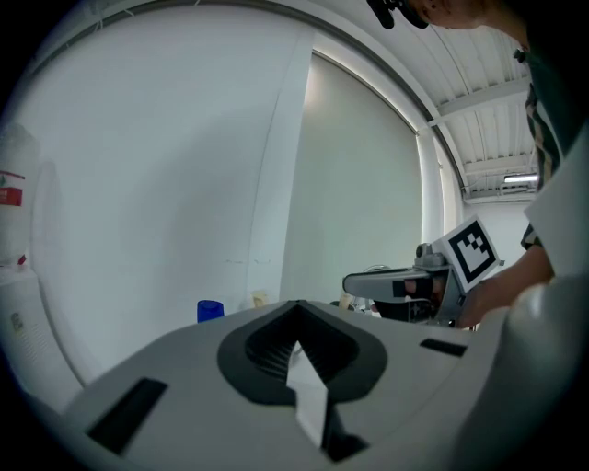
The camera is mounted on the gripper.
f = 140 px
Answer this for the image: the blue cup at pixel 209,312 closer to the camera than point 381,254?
yes
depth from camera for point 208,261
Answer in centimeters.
It's roughly 30.2 centimeters from the lens.
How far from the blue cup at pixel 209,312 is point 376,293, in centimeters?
Roughly 27.2 centimeters in a straight line.
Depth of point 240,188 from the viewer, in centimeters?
Roughly 32.5 centimeters from the viewpoint.
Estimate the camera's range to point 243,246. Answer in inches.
Looks like 13.2 inches.
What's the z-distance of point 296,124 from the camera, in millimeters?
Estimated at 370 millimeters.
